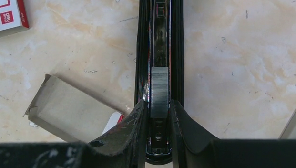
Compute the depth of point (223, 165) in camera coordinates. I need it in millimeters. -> From the viewpoint of this photo, point (223, 165) is 31 mm away.
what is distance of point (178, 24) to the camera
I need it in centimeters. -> The camera is separated from point (178, 24) by 15.1 cm.
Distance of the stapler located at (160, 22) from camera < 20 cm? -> yes
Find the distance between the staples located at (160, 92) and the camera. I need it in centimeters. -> Seen from the camera, the staples located at (160, 92) lies at a depth of 13.9 cm.
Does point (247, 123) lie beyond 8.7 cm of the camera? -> yes
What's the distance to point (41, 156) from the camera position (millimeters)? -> The depth of point (41, 156) is 34 mm.
